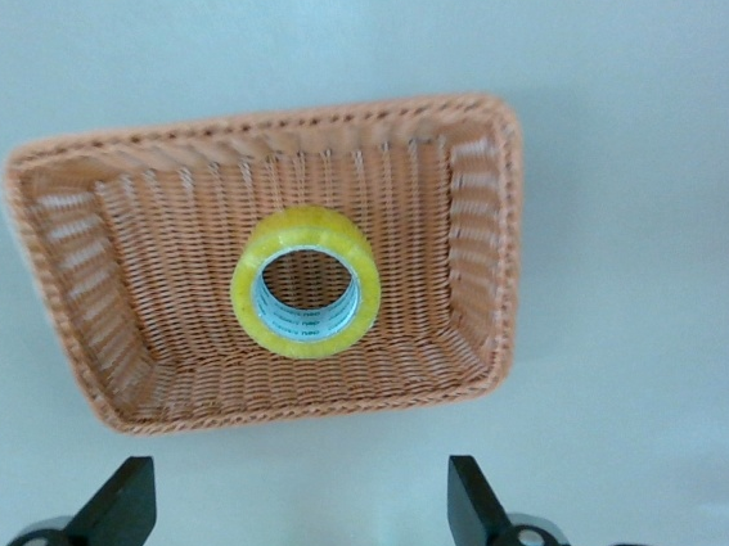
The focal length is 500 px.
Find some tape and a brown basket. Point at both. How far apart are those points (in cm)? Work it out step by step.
Tape: pixel (292, 332), depth ≈ 39.5 cm
Brown basket: pixel (138, 219), depth ≈ 39.1 cm
Offset across the image ≈ 15.0 cm
Depth offset = 39.5 − 39.1 = 0.4 cm
Straight-line distance = √(offset across the image² + depth offset²) = √(15.0² + 0.4²) = 15.0 cm
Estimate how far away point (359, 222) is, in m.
0.404
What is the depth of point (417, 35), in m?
0.353
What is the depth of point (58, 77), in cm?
35.2
